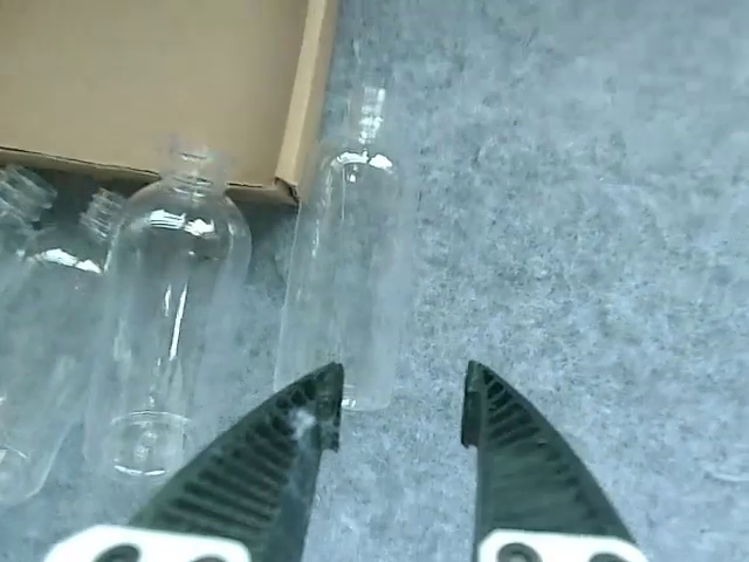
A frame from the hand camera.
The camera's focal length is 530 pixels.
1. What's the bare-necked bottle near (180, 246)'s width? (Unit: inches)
about 1.7 in
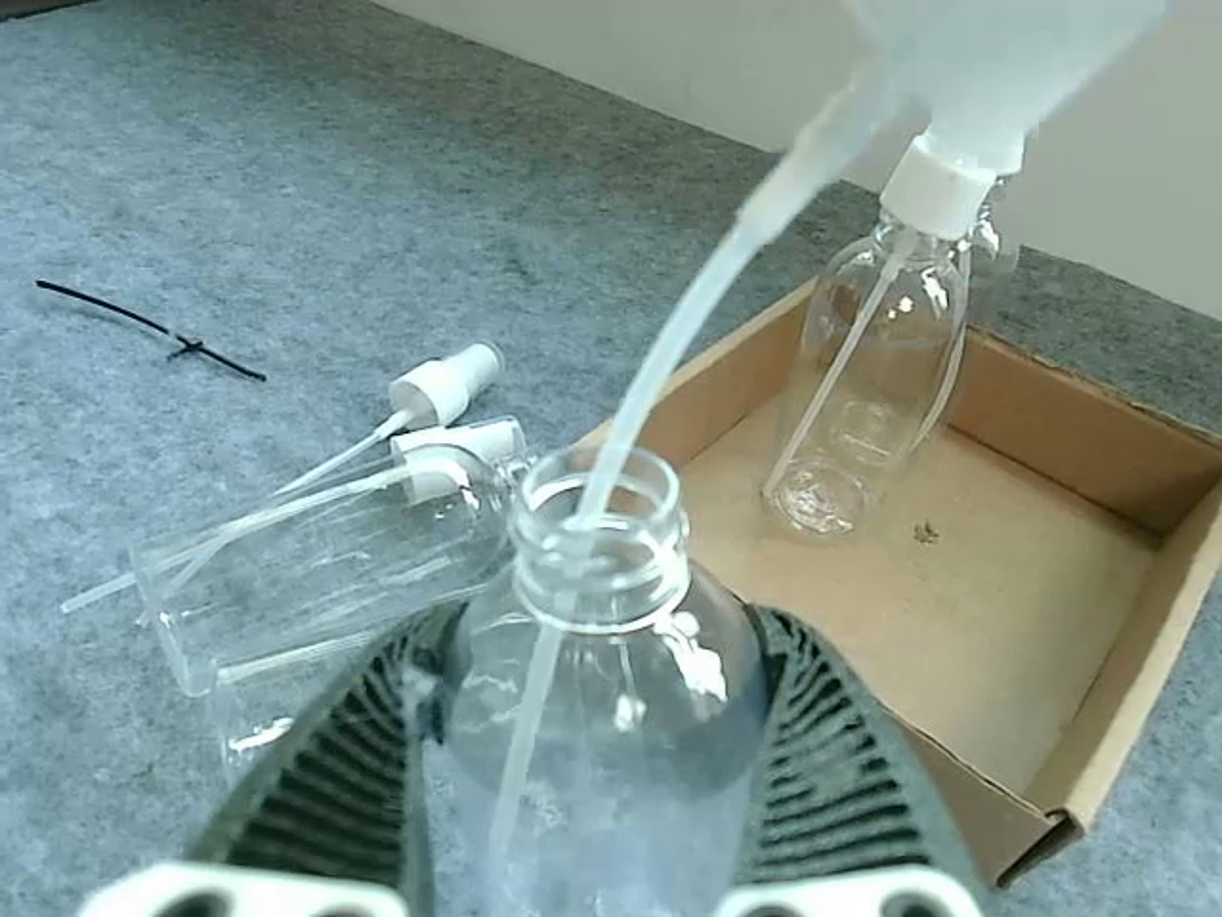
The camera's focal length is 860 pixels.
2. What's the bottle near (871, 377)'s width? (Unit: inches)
about 1.7 in
